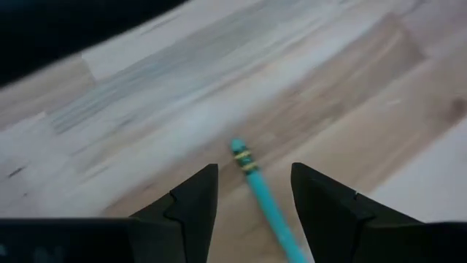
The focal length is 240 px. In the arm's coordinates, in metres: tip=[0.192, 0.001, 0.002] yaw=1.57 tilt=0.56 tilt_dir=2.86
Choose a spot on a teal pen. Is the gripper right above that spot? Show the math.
Teal pen: at (260, 196)
Going straight down, the gripper lands at: (248, 175)
Gap right in the picture ≈ 0.006 m
Gap up in the picture ≈ -0.011 m
Picture right, in the arm's axes = (cos(yaw), sin(yaw)) = (cos(1.57), sin(1.57)) = (0.001, 1.000)
Picture up, in the arm's axes = (-sin(yaw), cos(yaw)) = (-1.000, 0.001)
Move = gap right × picture right + gap up × picture up = 0.006 × (0.001, 1.000) + (-0.011) × (-1.000, 0.001) = (0.011, 0.006) m
Target = tip + move = (0.192, 0.001) + (0.011, 0.006) = (0.203, 0.007) m
Length of the move = √(0.011² + 0.006²) = 0.013 m
Lined up (within 0.02 m)? 0.013 < 0.02, so yes
